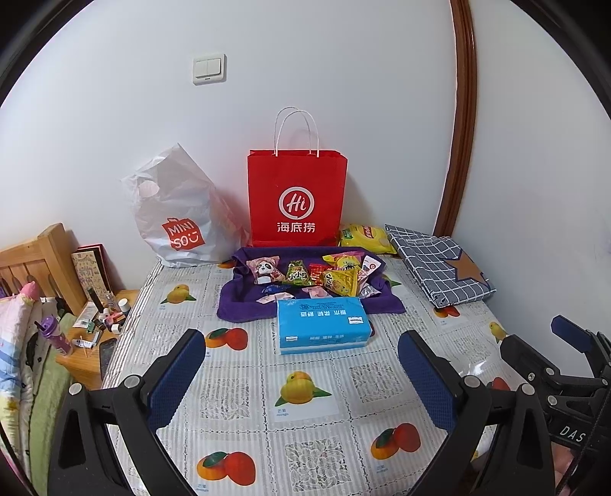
Prompt: Taking 100 cm as the threshold, is the red paper bag at (297, 198) beyond it from the camera? Answer in JSON.
Response: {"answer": false}

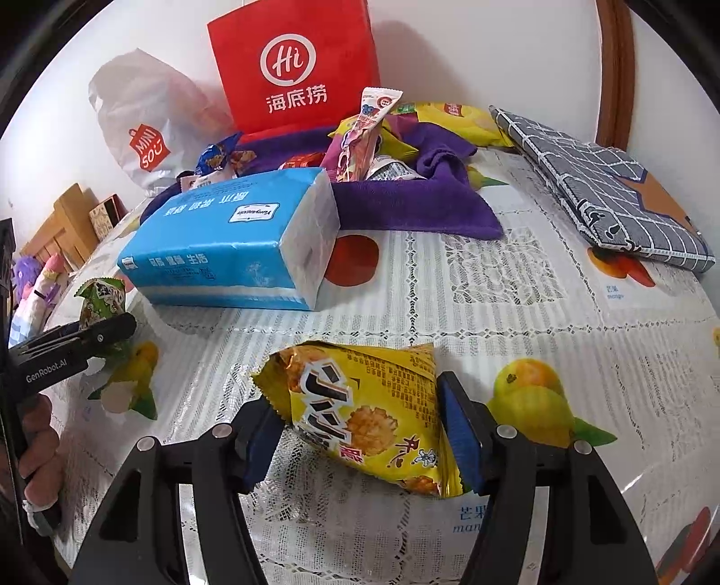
Prompt: Taking 30 cm as the threshold, is the fruit-print tablecloth at (450, 293) beyond it from the camera? Answer in JSON.
Response: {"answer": false}

